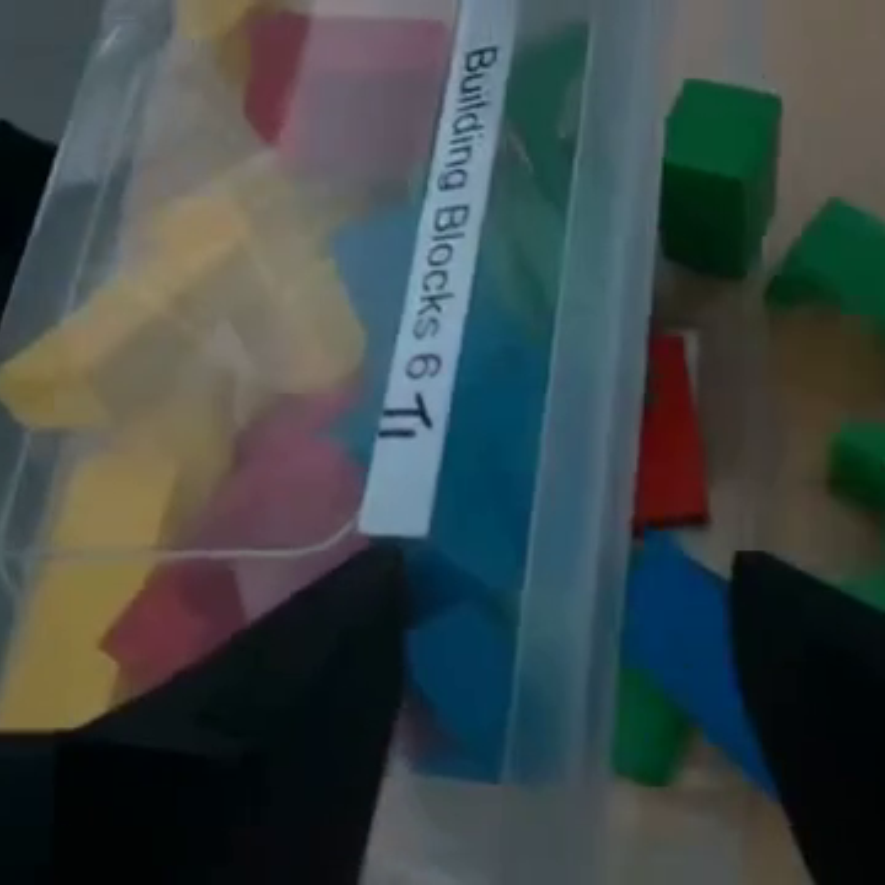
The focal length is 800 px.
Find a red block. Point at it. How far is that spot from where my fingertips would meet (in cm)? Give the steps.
Where the fingertips would meet: at (567, 581), depth ≈ 10.9 cm
Red block: at (669, 480), depth ≈ 23.7 cm
Forward = object depth - fingertip depth = 23.7 - 10.9 = 12.8 cm
Right of the fingertips ≈ 4.3 cm
Down from the fingertips ≈ -0.8 cm
Total distance = sqrt(forward^2 + right^2 + down^2) = sqrt(12.8^2 + 4.3^2 + (-0.8)^2) = 13.5 cm
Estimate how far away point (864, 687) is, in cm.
7.2
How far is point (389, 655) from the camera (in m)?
0.09
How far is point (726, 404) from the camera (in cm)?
27.1
